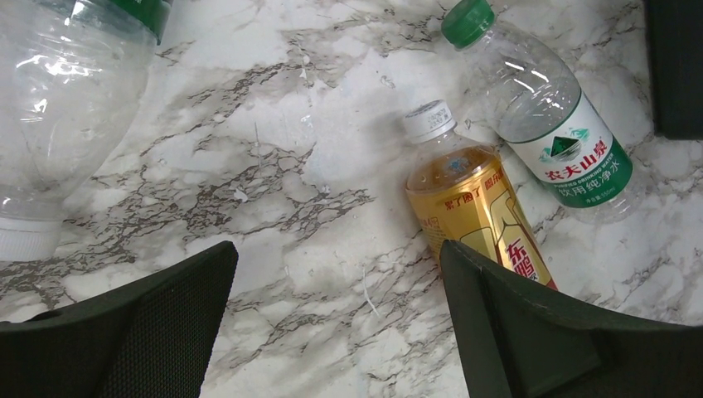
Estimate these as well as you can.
Q: From the wrist camera's view, toward which side should the label located at (x=577, y=157) be moved to get in line with the gripper?
A: left
Q: Identify the direction, left or right, in which the bottle located at (x=543, y=116) must move to be horizontally centred in the picture.
A: left
Q: Comparing the gripper with the green cap located at (x=469, y=18), is the gripper the one farther to the right? Write 1 for yes and 0 for no.
A: 0
Q: Does pushing the gripper 0.2 m ahead make its fingertips overshoot the label located at (x=577, y=157)? Write 1 for yes and 0 for no.
A: 1
Q: Which vertical direction in the frame gets the green cap located at (x=469, y=18) over to the bottle located at (x=543, y=116)?
A: down
